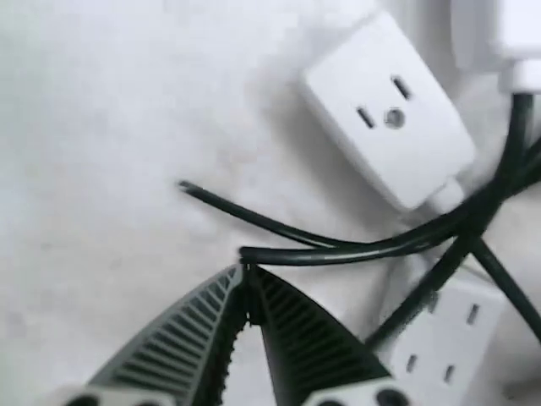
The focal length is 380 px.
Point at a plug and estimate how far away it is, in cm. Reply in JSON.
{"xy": [373, 92], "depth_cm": 10.5}
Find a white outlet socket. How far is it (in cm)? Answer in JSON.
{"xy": [436, 355], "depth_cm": 12.2}
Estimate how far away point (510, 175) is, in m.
0.108
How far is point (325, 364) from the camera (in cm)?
8.4
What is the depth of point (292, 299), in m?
0.105
